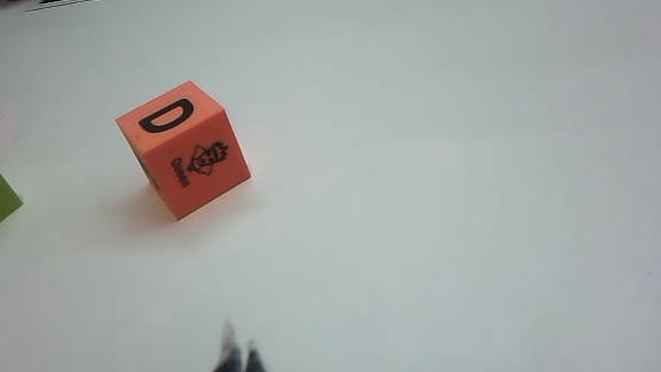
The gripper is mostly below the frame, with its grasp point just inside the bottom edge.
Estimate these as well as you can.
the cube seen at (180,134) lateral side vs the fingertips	Left
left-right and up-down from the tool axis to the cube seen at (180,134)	Left by 2.2in, down by 2.3in
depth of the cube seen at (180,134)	11.2in
